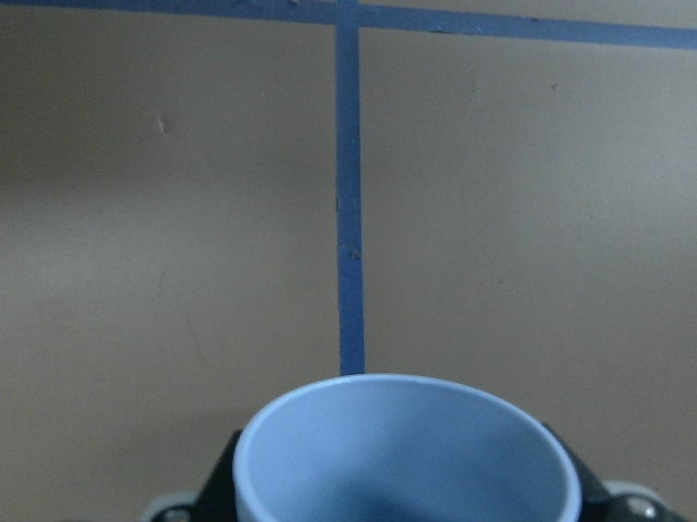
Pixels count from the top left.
What's the distance to the spot at pixel (621, 412) from the camera position?
(A) 9 centimeters
(B) 14 centimeters
(C) 22 centimeters
C
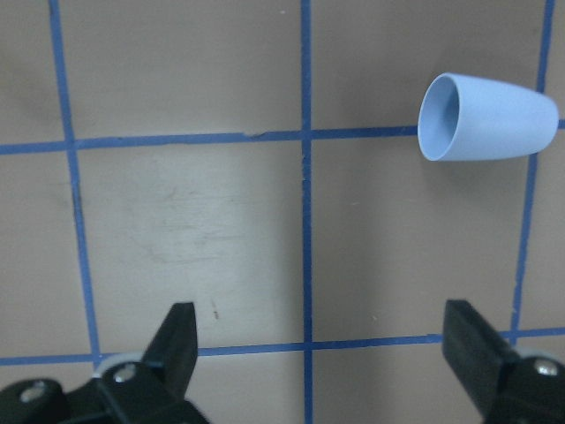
What's the distance to the spot at pixel (200, 261) from the camera position?
(A) 6 centimeters
(B) 45 centimeters
(C) 22 centimeters
(D) 11 centimeters
B
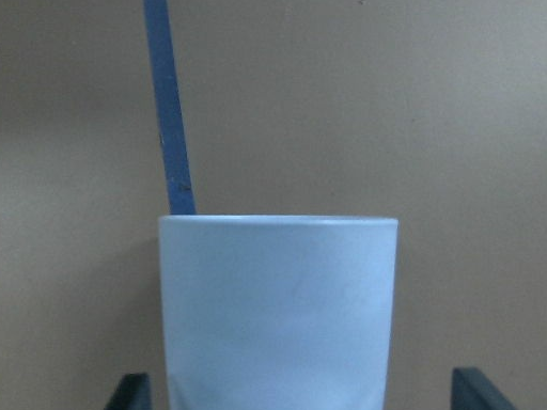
What's the distance to the spot at pixel (342, 180) from the camera position?
(A) 41 centimeters
(B) 22 centimeters
B
